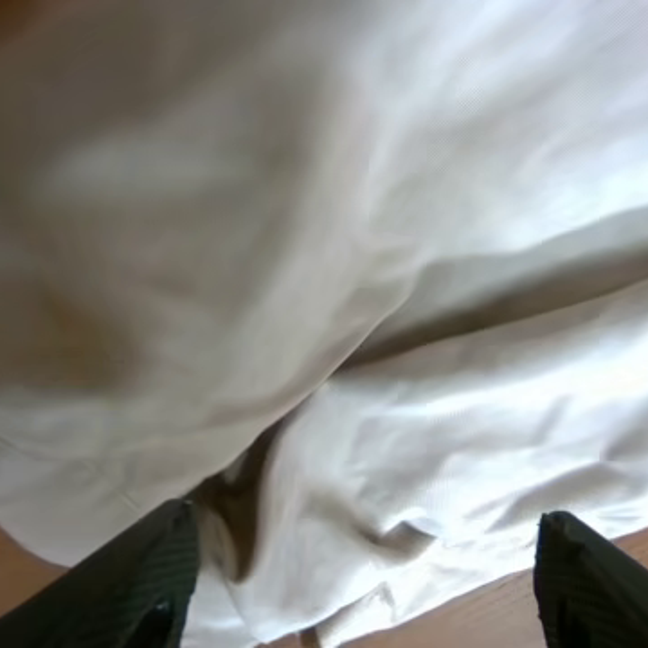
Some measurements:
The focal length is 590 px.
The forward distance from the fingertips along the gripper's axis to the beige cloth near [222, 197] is 2.7 inches.
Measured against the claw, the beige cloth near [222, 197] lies left.
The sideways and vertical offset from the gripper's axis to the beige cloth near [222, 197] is 1.4 inches to the left and 1.5 inches up.
